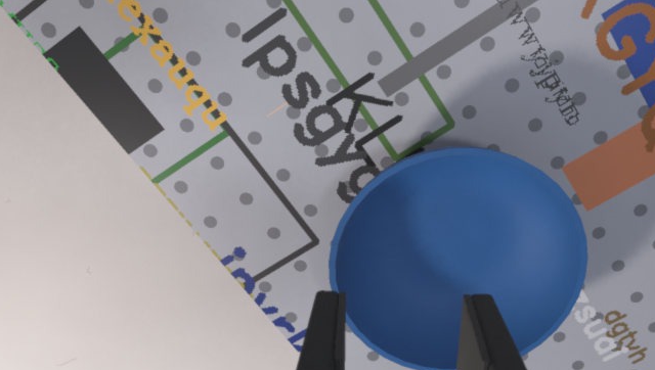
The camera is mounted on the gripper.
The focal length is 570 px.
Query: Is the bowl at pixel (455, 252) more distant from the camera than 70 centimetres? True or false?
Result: False
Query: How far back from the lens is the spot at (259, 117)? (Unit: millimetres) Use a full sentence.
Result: The spot at (259, 117) is at a depth of 270 millimetres.
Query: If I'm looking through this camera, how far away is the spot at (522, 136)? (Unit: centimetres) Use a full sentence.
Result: The estimated depth of the spot at (522, 136) from the camera is 27 centimetres.
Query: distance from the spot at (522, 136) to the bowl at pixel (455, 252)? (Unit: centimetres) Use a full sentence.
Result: Measured in 3D, the distance from the spot at (522, 136) to the bowl at pixel (455, 252) is 7 centimetres.
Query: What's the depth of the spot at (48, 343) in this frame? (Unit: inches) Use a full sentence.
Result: The spot at (48, 343) lies at roughly 13 inches from the camera.
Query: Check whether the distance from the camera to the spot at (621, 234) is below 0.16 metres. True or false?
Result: False
